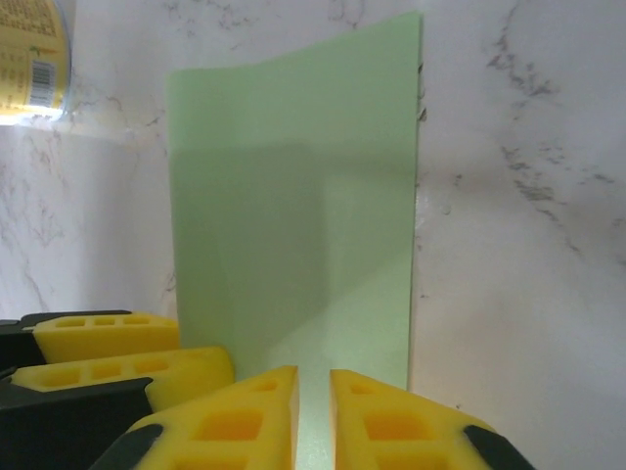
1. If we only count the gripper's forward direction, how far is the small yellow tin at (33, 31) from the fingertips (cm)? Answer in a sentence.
Moving straight along its axis, the tool tip reaches the level of the small yellow tin at (33, 31) after 16.8 centimeters.
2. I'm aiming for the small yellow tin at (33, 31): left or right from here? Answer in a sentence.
For alignment with the small yellow tin at (33, 31), the direction of travel is left.
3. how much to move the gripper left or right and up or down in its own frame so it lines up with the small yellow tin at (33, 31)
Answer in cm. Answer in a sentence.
To line the gripper up with the small yellow tin at (33, 31) in its own frame, it should move 15.7 centimeters to the left and 8.7 centimeters up.
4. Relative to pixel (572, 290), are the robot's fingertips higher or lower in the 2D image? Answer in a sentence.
In the 2D image, the robot's fingertips appear lower than pixel (572, 290).
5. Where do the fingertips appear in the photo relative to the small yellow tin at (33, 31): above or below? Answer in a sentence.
In the photo, the fingertips are below the small yellow tin at (33, 31).
